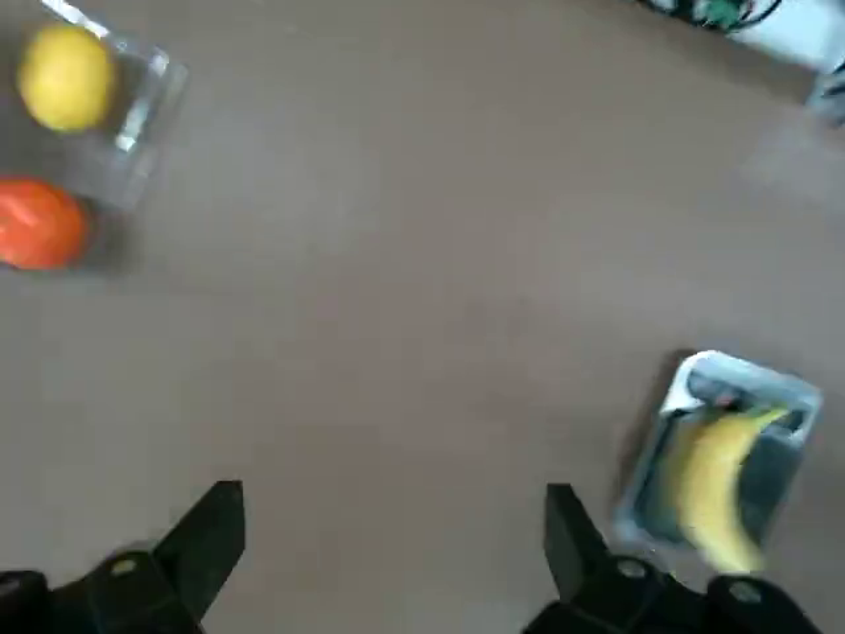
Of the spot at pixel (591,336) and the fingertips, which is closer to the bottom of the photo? the fingertips
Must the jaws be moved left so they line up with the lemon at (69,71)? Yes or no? yes
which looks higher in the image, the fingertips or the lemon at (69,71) the lemon at (69,71)
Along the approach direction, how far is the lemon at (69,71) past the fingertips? roughly 27.0 centimeters
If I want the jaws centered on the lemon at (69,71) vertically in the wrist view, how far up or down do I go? up 21.7 centimeters
